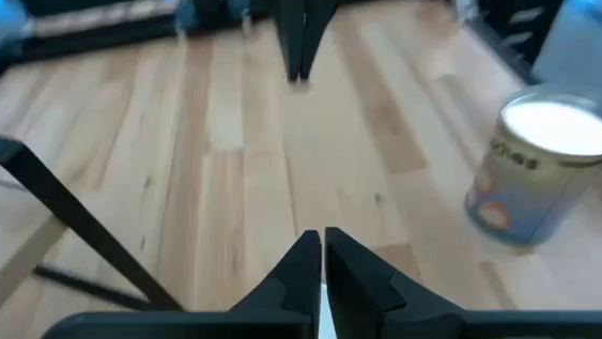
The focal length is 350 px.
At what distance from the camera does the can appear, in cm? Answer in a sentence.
The can lies at roughly 20.1 centimeters from the camera.

